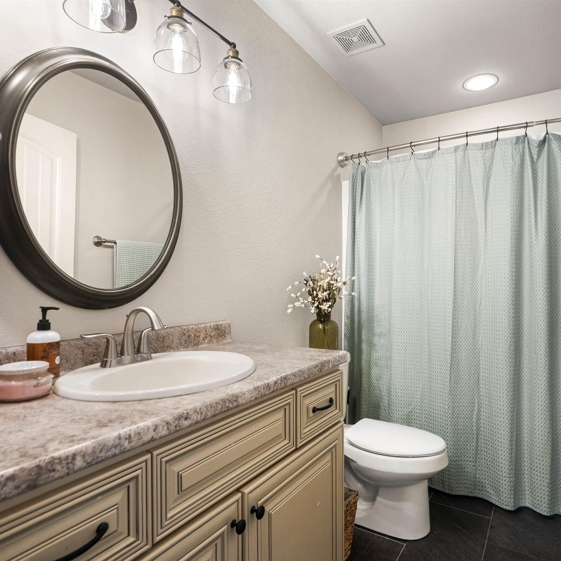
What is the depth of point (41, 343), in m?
0.980
